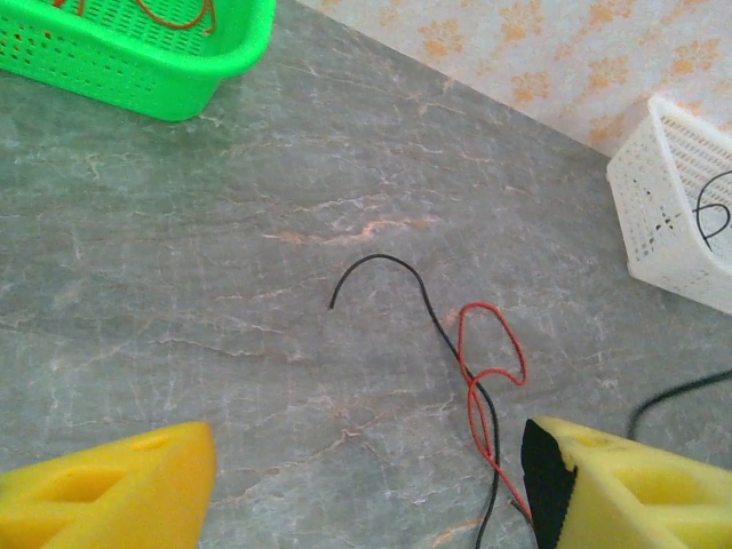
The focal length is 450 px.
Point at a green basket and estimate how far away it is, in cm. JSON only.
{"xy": [112, 56], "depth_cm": 29.1}
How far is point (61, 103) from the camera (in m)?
0.34
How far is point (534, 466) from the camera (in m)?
0.09
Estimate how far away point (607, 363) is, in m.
0.49
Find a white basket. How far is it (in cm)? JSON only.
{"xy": [659, 172], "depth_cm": 53.8}
